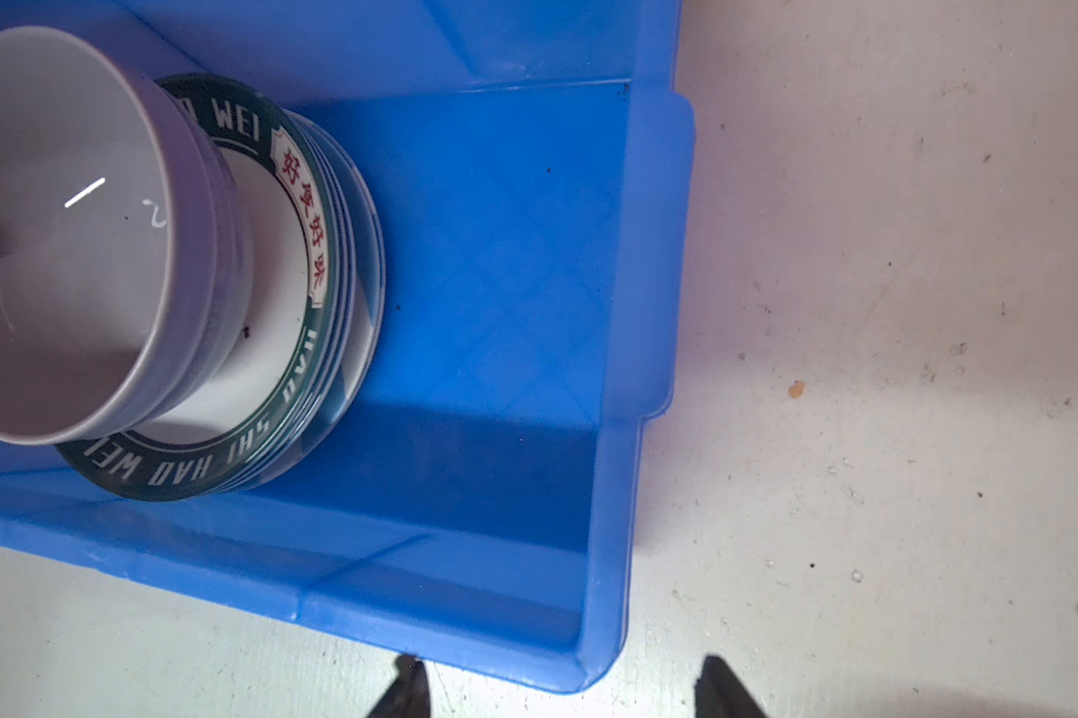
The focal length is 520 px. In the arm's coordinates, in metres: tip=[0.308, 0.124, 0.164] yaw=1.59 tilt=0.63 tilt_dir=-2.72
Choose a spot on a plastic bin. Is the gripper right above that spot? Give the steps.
Plastic bin: at (478, 57)
Going straight down, the gripper lands at: (612, 598)
Gap right in the picture ≈ -0.073 m
Gap up in the picture ≈ 0.214 m
Picture right, in the arm's axes = (cos(yaw), sin(yaw)) = (cos(1.59), sin(1.59)) = (-0.019, 1.000)
Picture up, in the arm's axes = (-sin(yaw), cos(yaw)) = (-1.000, -0.019)
Move = gap right × picture right + gap up × picture up = -0.073 × (-0.019, 1.000) + 0.214 × (-1.000, -0.019) = (-0.213, -0.077) m
Target = tip + move = (0.308, 0.124) + (-0.213, -0.077) = (0.095, 0.047) m
Length of the move = √((-0.213)² + (-0.077)²) = 0.226 m
Lined up (within 0.02 m)? 0.226 ≥ 0.02, so no
